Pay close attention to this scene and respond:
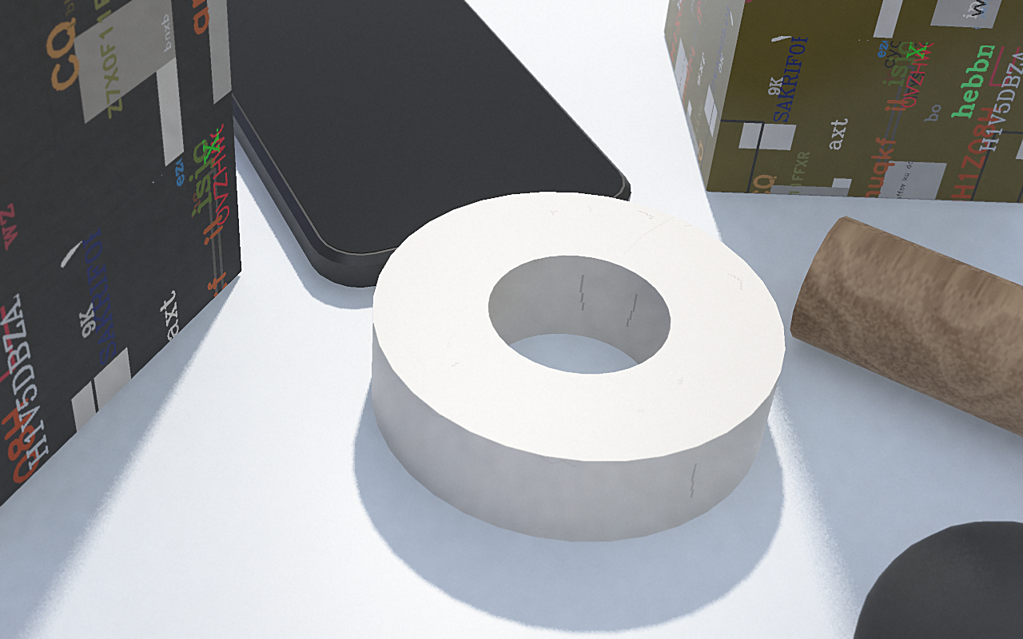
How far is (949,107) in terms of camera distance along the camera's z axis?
0.978ft

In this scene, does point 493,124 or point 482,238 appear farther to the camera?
point 493,124

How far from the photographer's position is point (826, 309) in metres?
0.256

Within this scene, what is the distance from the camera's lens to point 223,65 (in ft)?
0.800

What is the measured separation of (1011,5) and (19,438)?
0.205m

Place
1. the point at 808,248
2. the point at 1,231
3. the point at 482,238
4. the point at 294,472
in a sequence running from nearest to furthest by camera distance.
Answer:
the point at 1,231
the point at 294,472
the point at 482,238
the point at 808,248

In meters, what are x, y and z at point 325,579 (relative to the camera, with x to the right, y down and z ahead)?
(-0.029, 0.041, 0.221)

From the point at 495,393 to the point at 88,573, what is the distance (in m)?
0.069

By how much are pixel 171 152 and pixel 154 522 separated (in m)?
0.062

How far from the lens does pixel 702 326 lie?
0.804 feet

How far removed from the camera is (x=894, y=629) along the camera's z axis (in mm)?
185

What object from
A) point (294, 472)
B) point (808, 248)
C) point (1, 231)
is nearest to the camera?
point (1, 231)

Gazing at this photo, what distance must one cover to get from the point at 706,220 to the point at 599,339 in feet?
0.158

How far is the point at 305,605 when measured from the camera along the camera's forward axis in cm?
21.6

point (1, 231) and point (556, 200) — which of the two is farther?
point (556, 200)

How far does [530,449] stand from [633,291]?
5.0 cm

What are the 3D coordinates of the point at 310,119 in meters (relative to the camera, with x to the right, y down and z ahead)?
(-0.043, -0.043, 0.305)

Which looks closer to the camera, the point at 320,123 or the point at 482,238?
the point at 482,238

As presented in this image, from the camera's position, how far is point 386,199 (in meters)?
0.285

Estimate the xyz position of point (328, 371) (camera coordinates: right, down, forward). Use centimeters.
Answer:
(-3.3, 1.0, 25.7)

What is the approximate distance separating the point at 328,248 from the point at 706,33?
102 mm

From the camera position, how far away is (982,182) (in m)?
0.311

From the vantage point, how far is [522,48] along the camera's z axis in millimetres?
352
